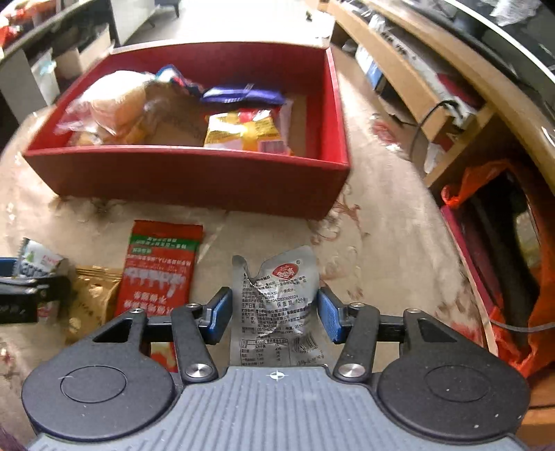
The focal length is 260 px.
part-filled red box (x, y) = (194, 173)
